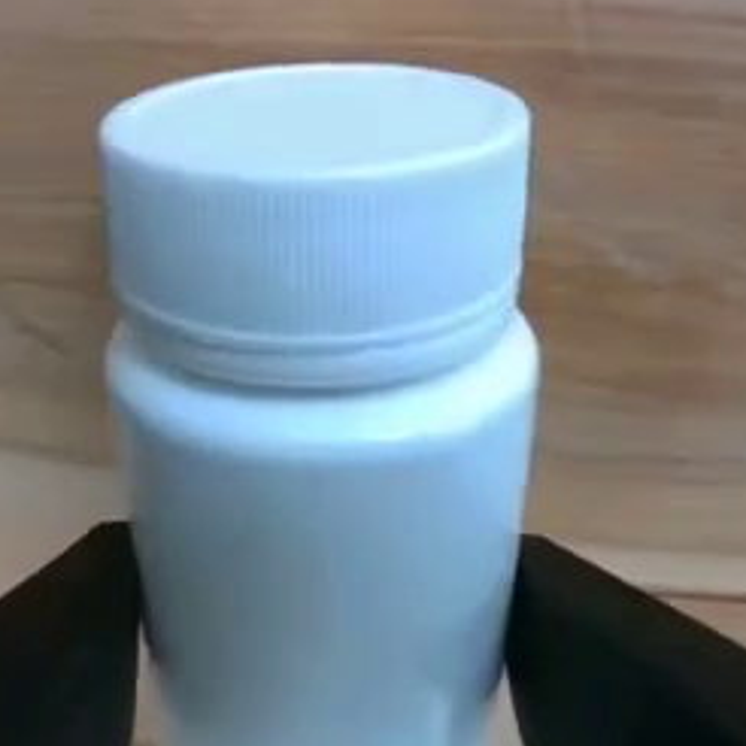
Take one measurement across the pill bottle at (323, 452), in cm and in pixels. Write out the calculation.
Actual size ≈ 3.5 cm
Edge pixels: (128, 460), (528, 445)
Size in the image = sqrt((528 - 128)^2 + (460 - 445)^2) = 400 px
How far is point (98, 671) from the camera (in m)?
0.081
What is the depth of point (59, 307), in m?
0.119
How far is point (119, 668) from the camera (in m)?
0.089
